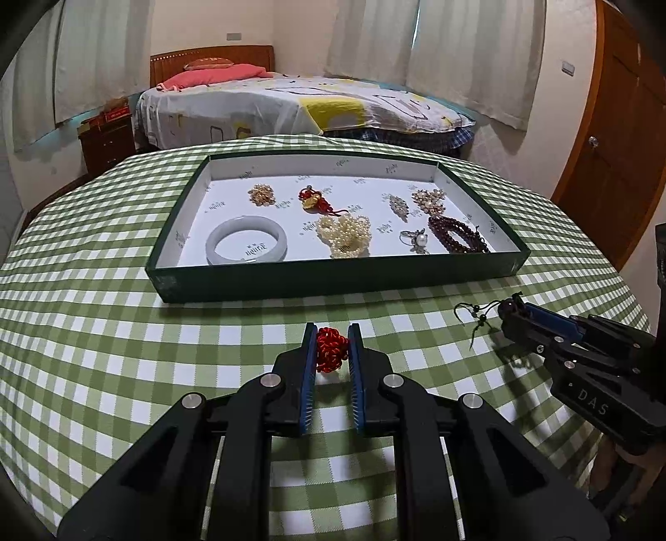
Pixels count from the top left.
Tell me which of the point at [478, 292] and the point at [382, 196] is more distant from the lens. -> The point at [382, 196].
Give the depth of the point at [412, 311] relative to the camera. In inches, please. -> 7.1 inches.
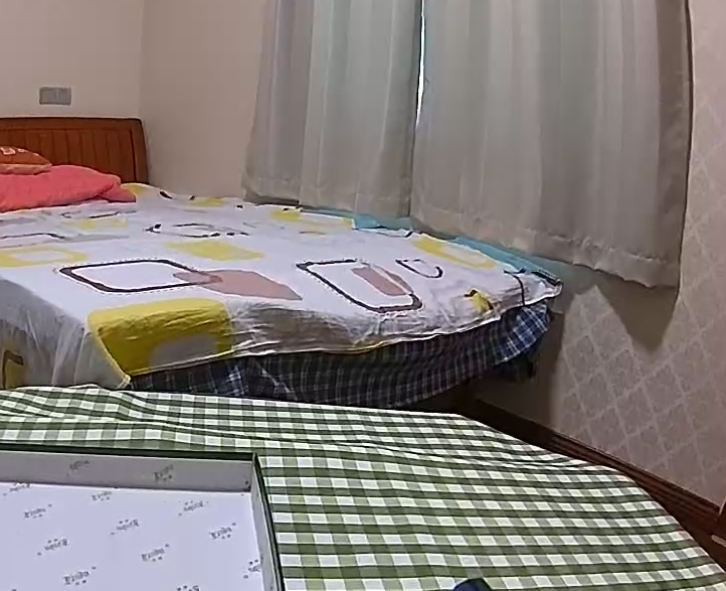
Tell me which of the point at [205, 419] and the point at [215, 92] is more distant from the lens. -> The point at [215, 92].
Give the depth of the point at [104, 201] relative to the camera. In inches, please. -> 92.1 inches.
